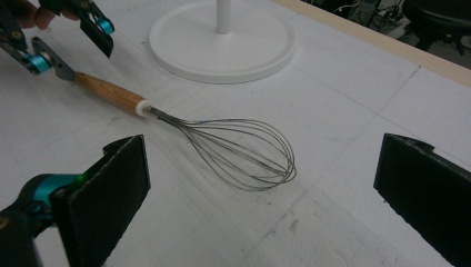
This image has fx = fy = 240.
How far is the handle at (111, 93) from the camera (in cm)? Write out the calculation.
Physical size ≈ 1.8 cm
Opposite edges: (108, 101), (115, 85)
Size in the image = √((115 - 108)² + (101 - 85)²) = 17 px
Depth = focal length · physical size / size in the image = 240 · 1.8 / 17 = 25.4 cm
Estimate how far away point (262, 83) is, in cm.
28.8
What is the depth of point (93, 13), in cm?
23.8
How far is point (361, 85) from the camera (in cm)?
29.3
